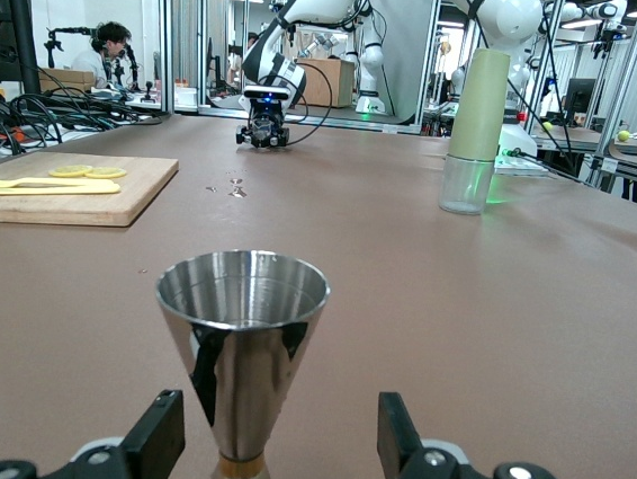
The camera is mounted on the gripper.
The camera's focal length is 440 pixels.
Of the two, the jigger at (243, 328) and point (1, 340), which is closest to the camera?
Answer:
the jigger at (243, 328)
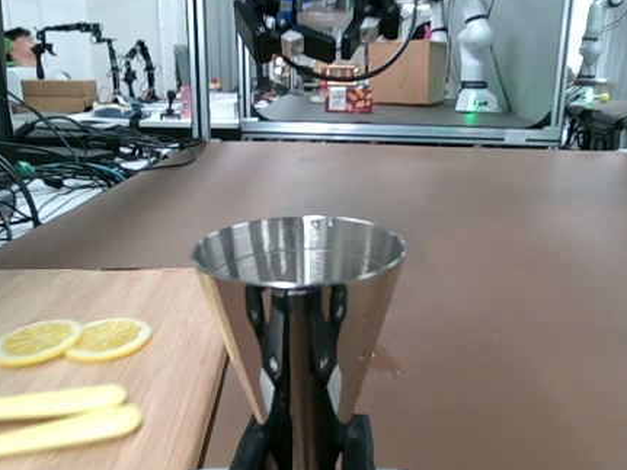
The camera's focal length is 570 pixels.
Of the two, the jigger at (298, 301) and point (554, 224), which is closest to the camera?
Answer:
the jigger at (298, 301)
